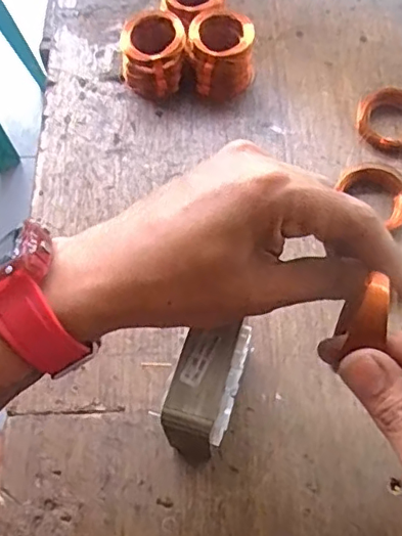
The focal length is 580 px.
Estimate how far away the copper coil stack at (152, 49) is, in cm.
45.5
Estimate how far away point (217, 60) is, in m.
0.436
